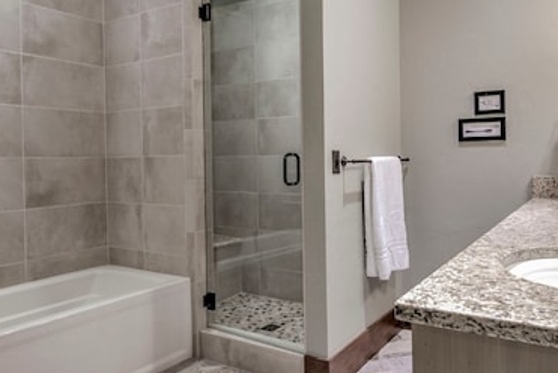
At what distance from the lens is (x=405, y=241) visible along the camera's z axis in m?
2.28

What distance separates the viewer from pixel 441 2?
2.35 metres

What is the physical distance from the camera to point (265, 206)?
2.82 m

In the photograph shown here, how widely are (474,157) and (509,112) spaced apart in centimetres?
31

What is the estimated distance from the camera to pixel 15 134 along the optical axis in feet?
8.09

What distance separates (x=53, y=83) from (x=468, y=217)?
250cm

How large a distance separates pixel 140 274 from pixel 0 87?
1.22m

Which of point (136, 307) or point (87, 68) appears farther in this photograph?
point (87, 68)

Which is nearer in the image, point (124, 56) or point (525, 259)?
point (525, 259)

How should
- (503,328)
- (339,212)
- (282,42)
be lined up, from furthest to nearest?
(282,42) > (339,212) > (503,328)

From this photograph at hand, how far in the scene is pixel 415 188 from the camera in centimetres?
253

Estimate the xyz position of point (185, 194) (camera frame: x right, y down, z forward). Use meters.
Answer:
(-0.49, 0.04, 2.43)

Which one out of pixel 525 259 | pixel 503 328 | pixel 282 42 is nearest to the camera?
pixel 503 328

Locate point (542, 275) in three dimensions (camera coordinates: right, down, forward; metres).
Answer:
(0.62, 0.21, 0.92)

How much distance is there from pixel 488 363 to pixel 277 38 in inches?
90.0

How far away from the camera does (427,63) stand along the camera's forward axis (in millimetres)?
2428

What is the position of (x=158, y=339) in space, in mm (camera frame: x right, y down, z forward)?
(-588, 771, 2322)

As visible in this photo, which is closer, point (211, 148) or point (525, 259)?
point (525, 259)

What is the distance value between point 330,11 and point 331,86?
35 cm

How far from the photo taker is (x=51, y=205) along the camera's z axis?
8.60 feet

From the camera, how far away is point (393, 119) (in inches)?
97.4

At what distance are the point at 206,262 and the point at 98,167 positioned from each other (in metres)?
0.94

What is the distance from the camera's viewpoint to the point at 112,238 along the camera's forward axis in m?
2.86
